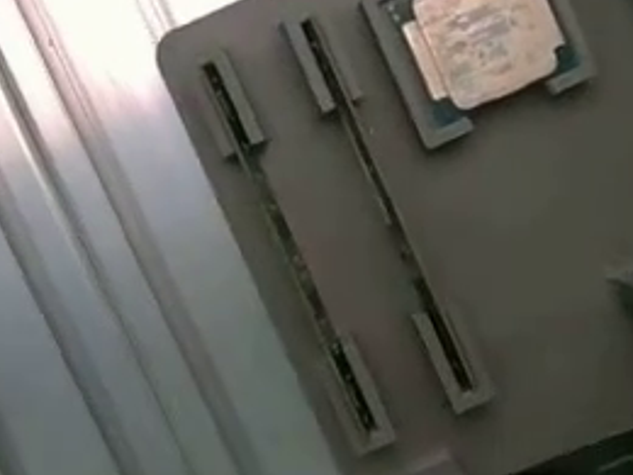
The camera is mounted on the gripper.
What depth would a depth sensor at the camera report for the point at x=217, y=18 (centimeters)? No need to be exact.
Answer:
Approx. 34 cm.
Where along the depth axis is the point at x=529, y=25, counting from the camera (centimeters)? No need to be exact.
Answer:
Approx. 33 cm.
Camera-to-point at x=327, y=35 range (centimeters)? No need to be exact.
Answer:
Approx. 31 cm.
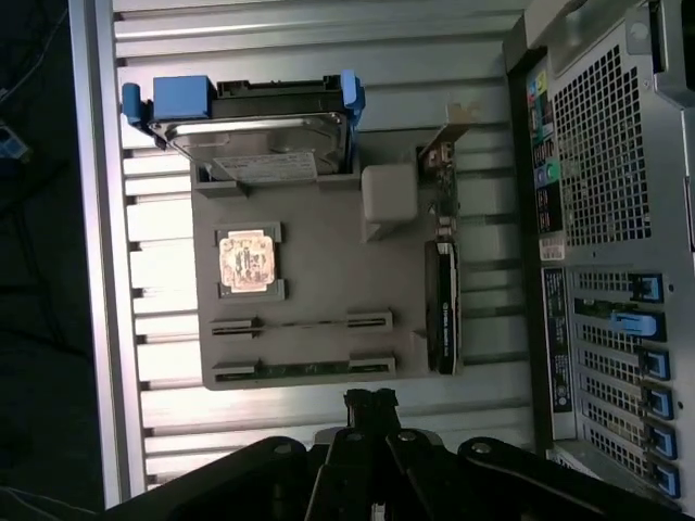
What depth would a depth sensor at the camera report for the point at x=329, y=165 (centimeters)? No need to be exact.
Answer:
Approx. 30 cm.
Where along the depth axis is the point at x=35, y=224, counting from the camera (centimeters)? No need to be exact.
Answer:
Approx. 115 cm.
Camera-to-point at x=490, y=124 range (centimeters)? No need to be exact.
Answer:
Approx. 37 cm.
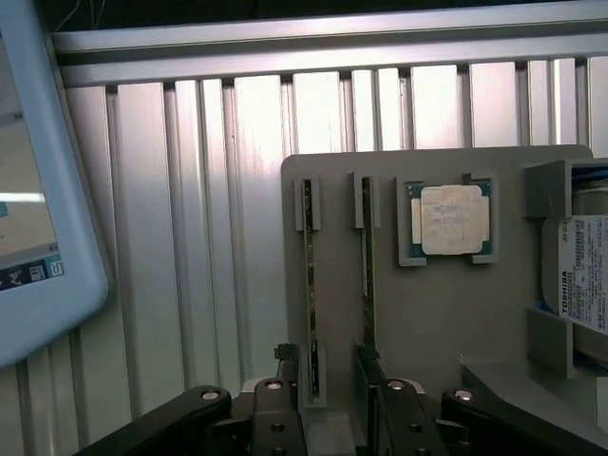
What depth would a depth sensor at the camera report for the point at x=43, y=402 (centimeters)? No need to be exact.
Answer:
Approx. 26 cm.
Where along the depth axis is the point at x=141, y=274, counting from the camera (centimeters)? No need to be exact.
Answer:
Approx. 26 cm.
Camera-to-point at x=104, y=345 range (centimeters)? No need to be exact.
Answer:
Approx. 26 cm.
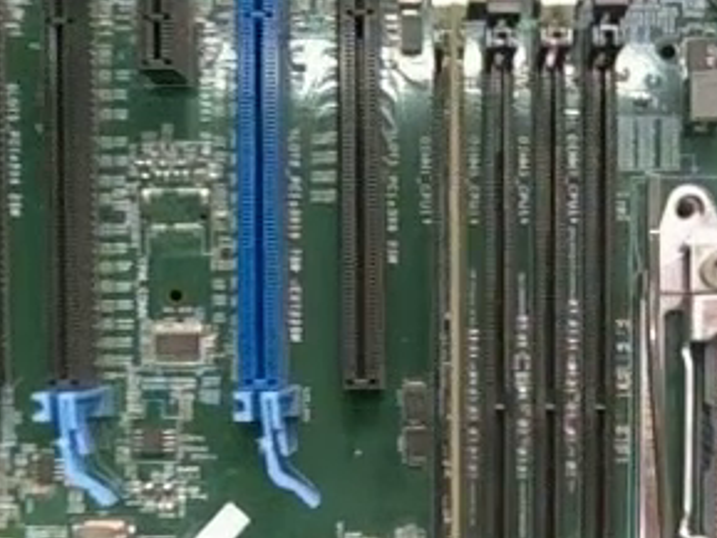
What depth would a depth sensor at the camera report for the point at x=596, y=140 (centimeters)? No need to be exact.
Answer:
Approx. 20 cm.
Where along the depth axis is the point at x=100, y=147, counting from the camera (centimeters)? No need to be exact.
Answer:
Approx. 21 cm.
Camera-to-point at x=527, y=65 range (centimeters)? No need to be exact.
Answer:
Approx. 21 cm.
